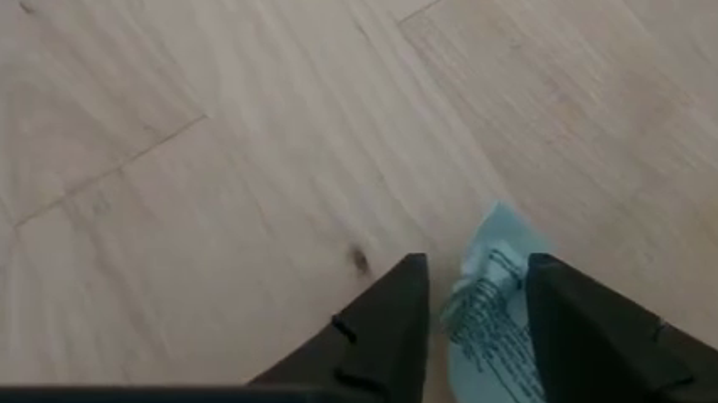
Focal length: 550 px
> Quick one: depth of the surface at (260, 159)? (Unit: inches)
~4.8in.
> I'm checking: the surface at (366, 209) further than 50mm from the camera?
Yep.
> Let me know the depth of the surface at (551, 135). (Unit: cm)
~11.6cm.
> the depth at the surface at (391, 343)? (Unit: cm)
~6.9cm.
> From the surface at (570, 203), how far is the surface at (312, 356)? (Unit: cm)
~7.1cm.
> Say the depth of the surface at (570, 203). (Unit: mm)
~113mm.
